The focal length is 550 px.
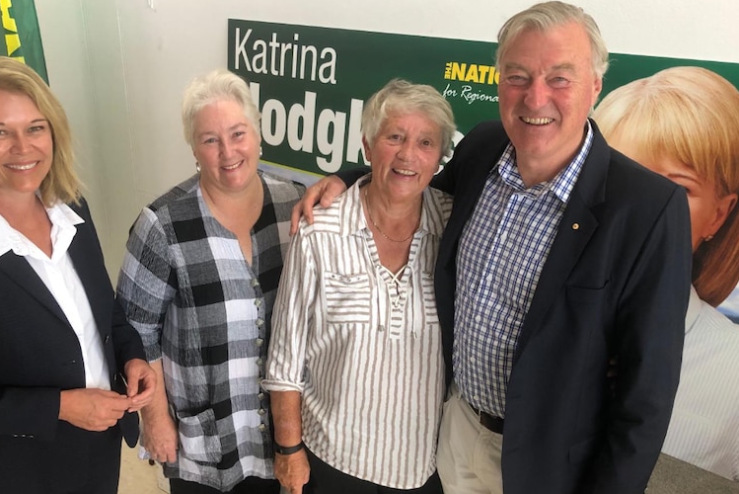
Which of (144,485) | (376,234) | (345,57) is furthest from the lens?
(144,485)

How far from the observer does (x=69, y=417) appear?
1.26 metres

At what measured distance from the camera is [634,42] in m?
1.58

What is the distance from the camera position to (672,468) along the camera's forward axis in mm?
1746

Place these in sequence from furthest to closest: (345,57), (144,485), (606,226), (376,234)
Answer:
(144,485)
(345,57)
(376,234)
(606,226)

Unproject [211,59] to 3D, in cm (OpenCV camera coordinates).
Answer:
(-75, -89, 259)

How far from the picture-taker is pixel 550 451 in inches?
48.7

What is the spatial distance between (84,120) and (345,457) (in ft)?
8.90

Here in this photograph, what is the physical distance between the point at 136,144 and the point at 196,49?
0.76 metres

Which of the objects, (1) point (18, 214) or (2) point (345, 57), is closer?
(1) point (18, 214)

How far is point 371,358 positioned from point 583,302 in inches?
19.9

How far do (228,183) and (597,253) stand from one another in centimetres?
91

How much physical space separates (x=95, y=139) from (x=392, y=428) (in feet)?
8.99

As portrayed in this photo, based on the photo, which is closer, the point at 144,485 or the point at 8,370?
the point at 8,370

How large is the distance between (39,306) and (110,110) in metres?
2.23

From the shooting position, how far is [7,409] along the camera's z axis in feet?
3.87

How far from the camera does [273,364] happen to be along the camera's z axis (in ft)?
4.69

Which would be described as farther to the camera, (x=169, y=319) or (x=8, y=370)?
(x=169, y=319)

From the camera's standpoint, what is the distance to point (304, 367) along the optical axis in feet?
4.82

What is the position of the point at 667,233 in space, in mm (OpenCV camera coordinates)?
(558, -25, 1047)

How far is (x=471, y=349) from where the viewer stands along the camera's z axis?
1.30m

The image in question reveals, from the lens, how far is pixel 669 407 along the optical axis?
44.2 inches

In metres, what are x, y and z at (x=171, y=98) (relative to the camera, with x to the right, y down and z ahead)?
(-1.03, -0.77, 2.82)
